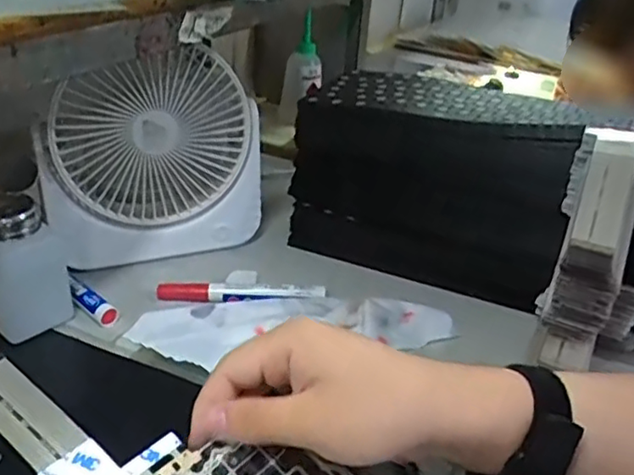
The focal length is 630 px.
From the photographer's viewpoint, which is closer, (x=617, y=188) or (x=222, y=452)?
(x=222, y=452)

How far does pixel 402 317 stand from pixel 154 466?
0.907 feet

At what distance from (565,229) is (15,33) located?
0.41 metres

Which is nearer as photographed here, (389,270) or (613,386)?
(613,386)

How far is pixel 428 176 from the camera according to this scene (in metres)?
0.54

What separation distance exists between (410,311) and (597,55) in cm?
68.1

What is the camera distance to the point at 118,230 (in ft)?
1.82

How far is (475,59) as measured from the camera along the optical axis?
4.907 ft

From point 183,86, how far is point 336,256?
0.22 meters

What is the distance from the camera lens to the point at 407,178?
545mm

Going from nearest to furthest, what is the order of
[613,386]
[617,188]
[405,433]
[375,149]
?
[405,433] → [613,386] → [617,188] → [375,149]

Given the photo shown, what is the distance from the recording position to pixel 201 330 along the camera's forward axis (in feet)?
1.61

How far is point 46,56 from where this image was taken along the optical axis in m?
0.32

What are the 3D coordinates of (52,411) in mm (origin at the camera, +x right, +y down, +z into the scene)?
(-130, 86, 310)

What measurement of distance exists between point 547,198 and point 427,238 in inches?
4.15

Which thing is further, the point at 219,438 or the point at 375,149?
the point at 375,149

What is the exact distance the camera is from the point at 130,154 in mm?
531

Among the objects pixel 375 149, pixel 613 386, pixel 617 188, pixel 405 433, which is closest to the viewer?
pixel 405 433

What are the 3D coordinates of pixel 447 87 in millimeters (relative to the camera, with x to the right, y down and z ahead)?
(122, -140, 585)

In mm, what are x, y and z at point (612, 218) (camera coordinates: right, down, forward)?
(219, -14, 465)

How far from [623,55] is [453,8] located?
79.2cm

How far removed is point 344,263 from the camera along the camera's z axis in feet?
2.01

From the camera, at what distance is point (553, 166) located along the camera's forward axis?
51.2 cm
